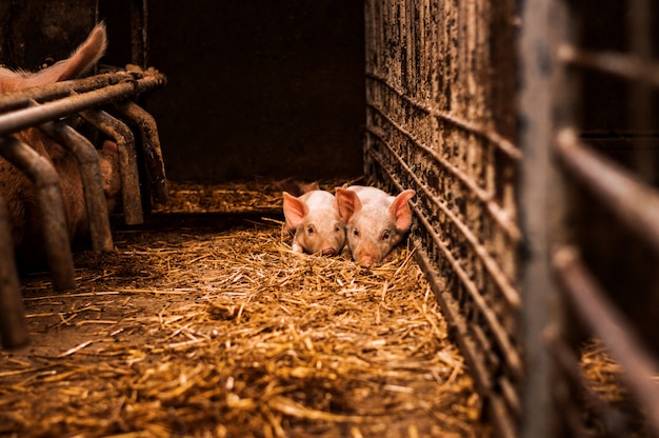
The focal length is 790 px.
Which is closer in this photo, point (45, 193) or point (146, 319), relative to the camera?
point (45, 193)

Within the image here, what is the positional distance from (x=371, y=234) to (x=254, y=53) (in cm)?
364

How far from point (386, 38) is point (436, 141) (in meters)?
2.18

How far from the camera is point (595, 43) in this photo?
3.14 m

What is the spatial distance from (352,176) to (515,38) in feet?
18.9

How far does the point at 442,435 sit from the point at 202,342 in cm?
129

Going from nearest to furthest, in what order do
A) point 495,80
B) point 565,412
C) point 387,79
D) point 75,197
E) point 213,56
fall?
point 565,412, point 495,80, point 75,197, point 387,79, point 213,56

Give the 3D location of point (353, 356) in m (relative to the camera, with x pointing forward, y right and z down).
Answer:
(3.20, 0.10, 0.56)

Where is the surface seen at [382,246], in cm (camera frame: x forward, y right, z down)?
(480, 32, 17)

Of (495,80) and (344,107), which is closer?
(495,80)

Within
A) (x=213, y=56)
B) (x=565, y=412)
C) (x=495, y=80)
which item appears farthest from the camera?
(x=213, y=56)

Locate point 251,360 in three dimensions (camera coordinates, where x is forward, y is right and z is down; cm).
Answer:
(311, -31, 56)

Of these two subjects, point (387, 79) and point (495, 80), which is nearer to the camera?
point (495, 80)

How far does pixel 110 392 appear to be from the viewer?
2881 millimetres

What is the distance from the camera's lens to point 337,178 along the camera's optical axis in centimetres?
792

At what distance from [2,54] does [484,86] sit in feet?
14.3

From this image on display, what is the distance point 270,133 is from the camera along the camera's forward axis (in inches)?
316

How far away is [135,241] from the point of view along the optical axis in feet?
18.0

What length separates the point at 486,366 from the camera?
2.73 meters

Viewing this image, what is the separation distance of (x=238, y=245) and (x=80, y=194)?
3.56ft

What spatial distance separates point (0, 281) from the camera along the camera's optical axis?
2.33 m

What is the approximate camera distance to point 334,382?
289cm

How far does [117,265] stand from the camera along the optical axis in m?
4.82
